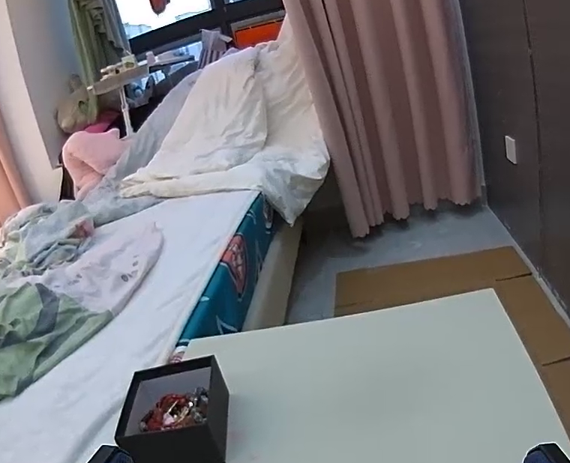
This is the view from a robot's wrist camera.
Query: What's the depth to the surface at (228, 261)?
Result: 0.96 m.
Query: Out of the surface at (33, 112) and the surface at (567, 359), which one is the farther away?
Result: The surface at (33, 112).
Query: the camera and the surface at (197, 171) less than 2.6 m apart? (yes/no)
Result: Yes.
